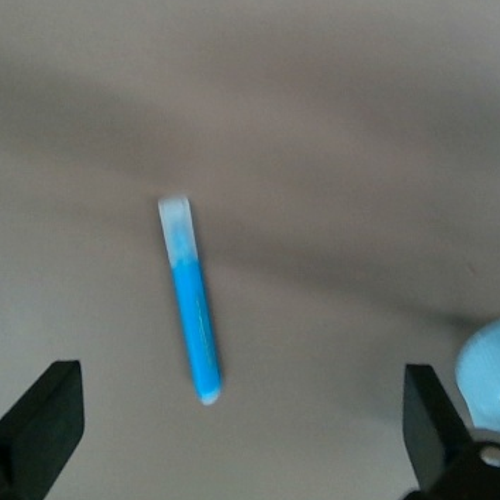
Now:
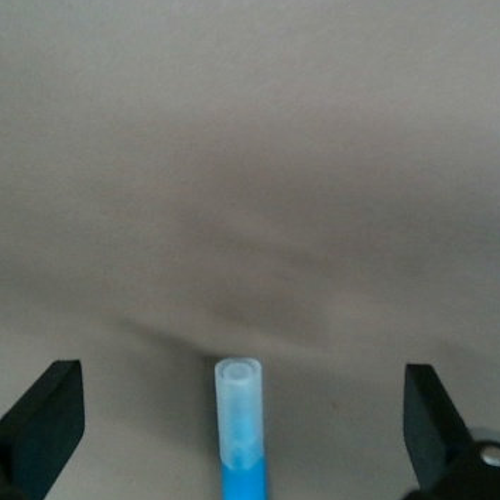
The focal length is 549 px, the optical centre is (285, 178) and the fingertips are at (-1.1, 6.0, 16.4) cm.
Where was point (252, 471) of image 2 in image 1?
[190, 267]
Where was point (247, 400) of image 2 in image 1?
[182, 223]
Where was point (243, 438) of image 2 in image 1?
[182, 247]
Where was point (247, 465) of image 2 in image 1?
[186, 263]
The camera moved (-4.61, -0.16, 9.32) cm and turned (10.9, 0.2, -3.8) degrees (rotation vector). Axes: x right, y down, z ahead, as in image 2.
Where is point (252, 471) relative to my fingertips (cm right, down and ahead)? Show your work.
Match in image 1: (190, 267)
Lens distortion: small
With the camera's turn undone = (190, 267) rotated by (-10.9, -0.2, 3.8) degrees = (174, 372)
Disparity in y = 372 - 471 = -99 px
Pixels from centre = 372 - 178 = 194 px
Depth = (focal length * move down - pixels from centre * move ahead) / disparity = (549 * (-0.16) - 194 * 9.32) / (-99) = (-87.84 - 1808.08) / (-99) = -1895.92 / (-99) = 19.2 cm
Right of the camera = (x - centre x) * depth / focal length = (252 - 285) * 19.2 / 549 = -1.2 cm
Down from the camera = (y - centre y) * depth / focal length = (471 - 178) * 19.2 / 549 = 10.2 cm
Offset = (right, down, depth) - fingertips = (-1.2, 10.2, 19.2) - (-1.1, 6.0, 16.4) = (-0.1, 4.2, 2.8) cm
Is that point where the fingertips would close? no
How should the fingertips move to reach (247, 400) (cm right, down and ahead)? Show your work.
Match in image 1: (182, 223)
Lens distortion: small
With the camera's turn undone = (182, 223) rotated by (-10.9, -0.2, 3.8) degrees = (170, 324)
Disparity in x = 170 - 247 = -77 px
Pixels from centre = 170 - 285 = -115 px
Depth = (focal length * move right - pixels from centre * move ahead) / disparity = (549 * (-4.61) - (-115) * 9.32) / (-77) = (-2530.89 - (-1071.8)) / (-77) = -1459.09 / (-77) = 18.9 cm
Right of the camera = (x - centre x) * depth / focal length = (247 - 285) * 18.9 / 549 = -1.3 cm
Down from the camera = (y - centre y) * depth / focal length = (400 - 178) * 18.9 / 549 = 7.6 cm
Offset = (right, down, depth) - fingertips = (-1.3, 7.6, 18.9) - (-1.1, 6.0, 16.4) = (-0.2, 1.6, 2.5) cm
Is that point where the fingertips would close? no
